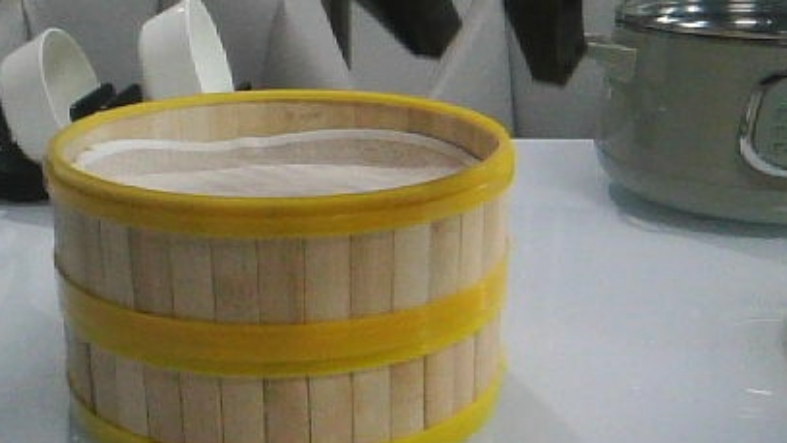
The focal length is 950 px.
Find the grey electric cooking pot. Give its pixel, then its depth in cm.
(786, 93), 62.8 cm
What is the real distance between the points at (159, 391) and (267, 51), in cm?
74.2
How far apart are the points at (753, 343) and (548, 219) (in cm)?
23.4
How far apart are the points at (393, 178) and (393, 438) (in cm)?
17.8
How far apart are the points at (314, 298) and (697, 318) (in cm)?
29.8
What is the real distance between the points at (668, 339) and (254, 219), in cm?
29.1
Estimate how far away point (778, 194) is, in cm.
65.5
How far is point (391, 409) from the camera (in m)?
0.400
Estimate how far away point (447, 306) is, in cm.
39.4
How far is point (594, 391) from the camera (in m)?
0.486
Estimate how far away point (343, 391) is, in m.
0.388
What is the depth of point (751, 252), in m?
0.673
